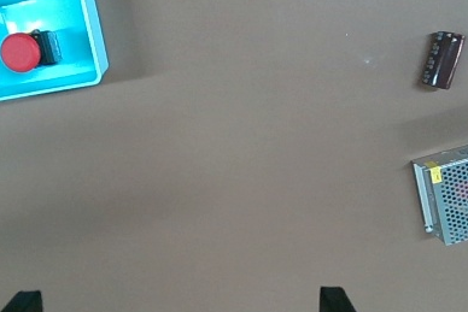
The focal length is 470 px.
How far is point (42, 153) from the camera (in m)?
0.553
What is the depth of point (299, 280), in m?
0.587
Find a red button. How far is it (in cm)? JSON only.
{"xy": [21, 52], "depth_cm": 44.9}
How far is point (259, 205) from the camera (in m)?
0.567
